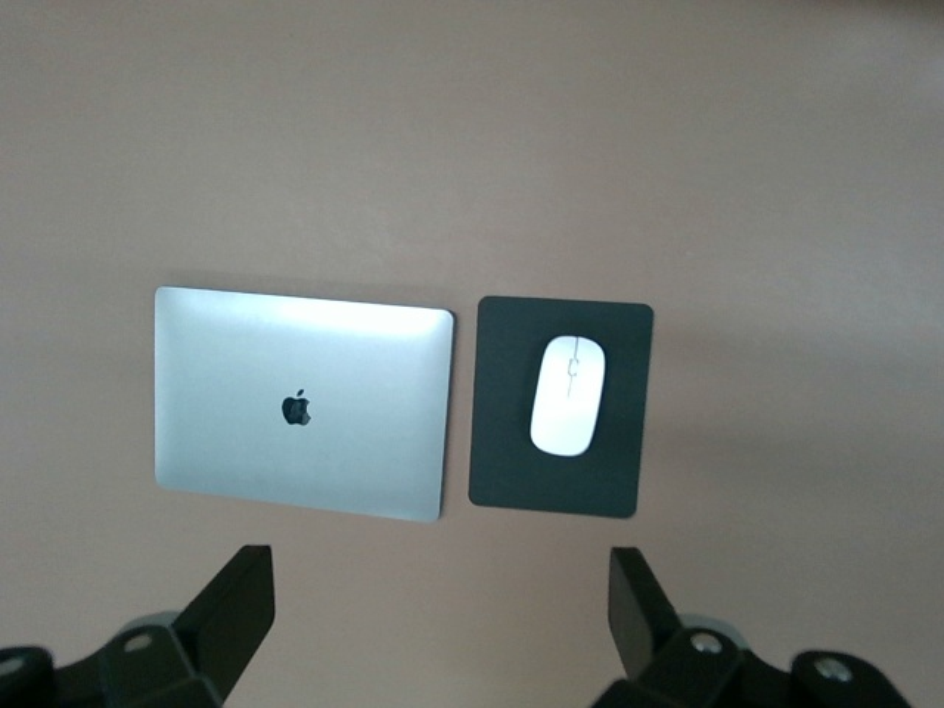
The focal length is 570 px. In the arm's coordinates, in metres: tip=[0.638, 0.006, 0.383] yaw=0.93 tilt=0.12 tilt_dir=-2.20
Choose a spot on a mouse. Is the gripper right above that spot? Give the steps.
Mouse: at (568, 394)
Spot straight below the gripper: (514, 387)
Offset right in the picture ≈ 0.052 m
Offset up in the picture ≈ -0.004 m
Picture right, in the arm's axes = (cos(yaw), sin(yaw)) = (cos(0.93), sin(0.93)) = (0.598, 0.802)
Picture up, in the arm's axes = (-sin(yaw), cos(yaw)) = (-0.802, 0.598)
Move = offset right × picture right + offset up × picture up = 0.052 × (0.598, 0.802) + (-0.004) × (-0.802, 0.598) = (0.034, 0.039) m
Goal = tip + move = (0.638, 0.006) + (0.034, 0.039) = (0.672, 0.045) m
Distance to move = √(0.034² + 0.039²) = 0.052 m
Lined up (within 0.02 m)? 0.052 ≥ 0.02, so no
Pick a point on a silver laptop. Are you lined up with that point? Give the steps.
Silver laptop: at (300, 401)
Spot straight below the gripper: (514, 387)
Offset right in the picture ≈ -0.213 m
Offset up in the picture ≈ -0.012 m
Picture right, in the arm's axes = (cos(yaw), sin(yaw)) = (cos(0.93), sin(0.93)) = (0.598, 0.802)
Picture up, in the arm's axes = (-sin(yaw), cos(yaw)) = (-0.802, 0.598)
Move = offset right × picture right + offset up × picture up = -0.213 × (0.598, 0.802) + (-0.012) × (-0.802, 0.598) = (-0.118, -0.178) m
Goal = tip + move = (0.638, 0.006) + (-0.118, -0.178) = (0.520, -0.172) m
Distance to move = √((-0.118)² + (-0.178)²) = 0.214 m
Lined up (within 0.02 m)? 0.214 ≥ 0.02, so no
